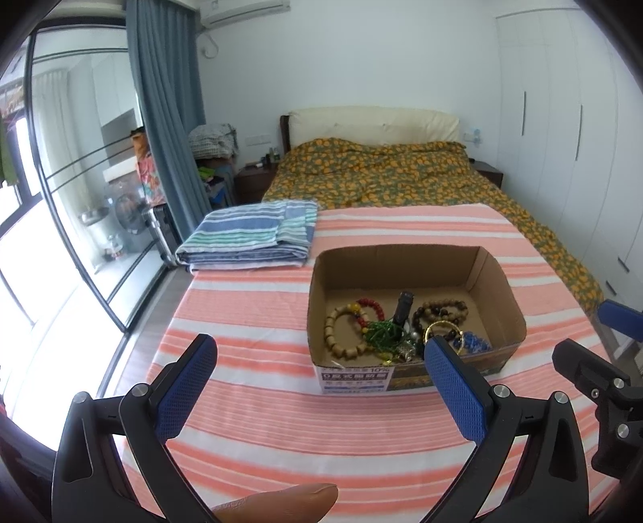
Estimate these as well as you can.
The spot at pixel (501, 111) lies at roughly 71 inches from the camera.
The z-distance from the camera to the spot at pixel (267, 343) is 15 inches.
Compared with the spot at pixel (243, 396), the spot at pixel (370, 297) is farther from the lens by 5 inches.
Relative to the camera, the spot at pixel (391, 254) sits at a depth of 15 inches.
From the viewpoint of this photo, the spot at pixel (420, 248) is 15 inches away.
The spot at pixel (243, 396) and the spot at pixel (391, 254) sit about 12 inches from each other.
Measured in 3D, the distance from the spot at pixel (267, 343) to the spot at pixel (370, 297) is 8 inches.
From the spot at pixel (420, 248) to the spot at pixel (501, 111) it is 115 inches.
